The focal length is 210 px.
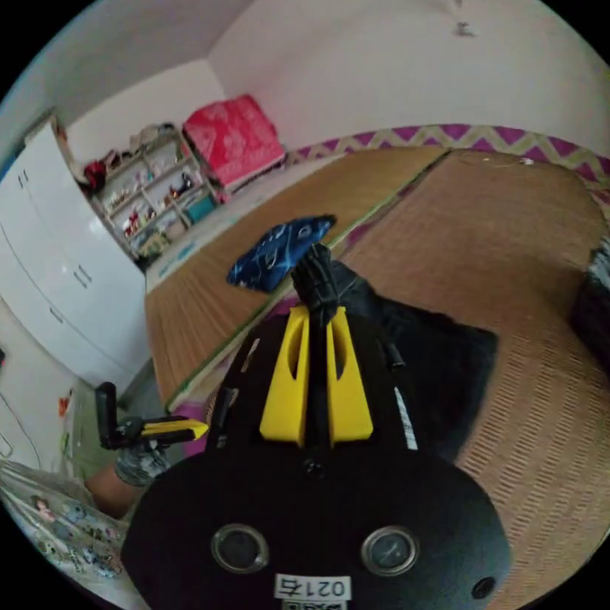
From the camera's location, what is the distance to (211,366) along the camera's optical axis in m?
0.608

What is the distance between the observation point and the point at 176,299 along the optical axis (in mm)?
1057

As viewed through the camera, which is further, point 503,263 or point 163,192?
point 163,192

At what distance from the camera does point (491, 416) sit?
0.241 m

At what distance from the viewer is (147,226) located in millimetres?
2235

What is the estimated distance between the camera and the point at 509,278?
0.392 metres

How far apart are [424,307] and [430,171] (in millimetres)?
1048

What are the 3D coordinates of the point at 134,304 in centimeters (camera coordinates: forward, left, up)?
(190.8, 186.2, 1.9)

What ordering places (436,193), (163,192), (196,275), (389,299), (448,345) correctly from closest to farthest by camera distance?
(448,345)
(389,299)
(436,193)
(196,275)
(163,192)

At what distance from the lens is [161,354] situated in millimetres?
764

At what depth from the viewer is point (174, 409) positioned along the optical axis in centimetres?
55.9

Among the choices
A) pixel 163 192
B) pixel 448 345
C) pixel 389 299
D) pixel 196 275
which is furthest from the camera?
pixel 163 192

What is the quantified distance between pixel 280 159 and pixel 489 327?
3.006m

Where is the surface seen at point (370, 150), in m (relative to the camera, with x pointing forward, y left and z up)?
(1.699, -0.608, 1.514)

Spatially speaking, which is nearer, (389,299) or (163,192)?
(389,299)

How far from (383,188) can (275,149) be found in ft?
7.108

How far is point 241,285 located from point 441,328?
71.1cm

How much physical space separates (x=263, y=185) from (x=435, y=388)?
2.493 m

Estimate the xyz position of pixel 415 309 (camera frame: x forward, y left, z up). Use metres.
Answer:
(0.457, -0.258, -0.010)

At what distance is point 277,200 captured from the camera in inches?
59.17

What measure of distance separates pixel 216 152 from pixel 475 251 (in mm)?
2840

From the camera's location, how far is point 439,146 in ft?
4.172

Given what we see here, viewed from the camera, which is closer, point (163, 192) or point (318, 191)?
point (318, 191)
